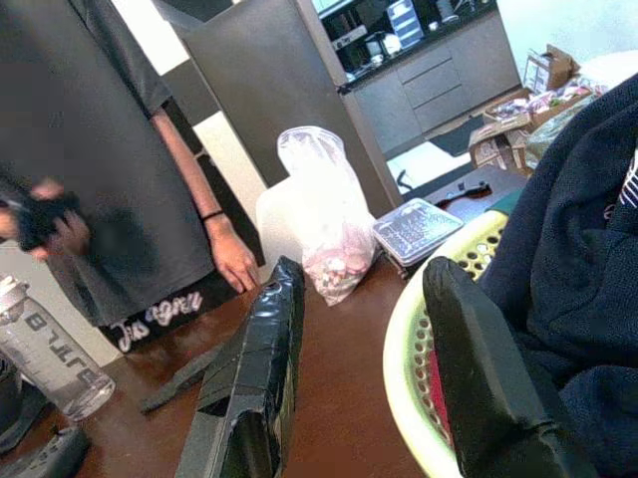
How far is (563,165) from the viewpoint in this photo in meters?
0.200

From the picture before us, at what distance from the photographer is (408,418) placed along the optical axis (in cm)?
20.8

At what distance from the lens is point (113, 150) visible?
71.0 centimetres

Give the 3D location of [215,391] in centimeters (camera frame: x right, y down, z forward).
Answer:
(-1.8, 2.6, 6.8)

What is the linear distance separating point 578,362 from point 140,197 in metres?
0.712

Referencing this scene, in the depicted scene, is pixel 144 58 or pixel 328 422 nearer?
pixel 328 422

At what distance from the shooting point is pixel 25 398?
0.689m

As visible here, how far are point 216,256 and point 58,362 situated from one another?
299mm

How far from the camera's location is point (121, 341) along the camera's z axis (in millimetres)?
752

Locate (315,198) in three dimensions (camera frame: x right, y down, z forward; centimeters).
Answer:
(-0.9, -5.6, 58.2)

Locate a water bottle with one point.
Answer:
[50,349]

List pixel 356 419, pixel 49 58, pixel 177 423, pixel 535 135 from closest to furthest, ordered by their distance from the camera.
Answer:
pixel 356 419 → pixel 177 423 → pixel 49 58 → pixel 535 135

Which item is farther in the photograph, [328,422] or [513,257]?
[328,422]

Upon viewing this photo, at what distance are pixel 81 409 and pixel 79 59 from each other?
568mm

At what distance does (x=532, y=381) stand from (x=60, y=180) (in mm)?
807

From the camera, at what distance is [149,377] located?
63.1cm

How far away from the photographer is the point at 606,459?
0.490 feet

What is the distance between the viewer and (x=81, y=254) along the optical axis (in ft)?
2.318
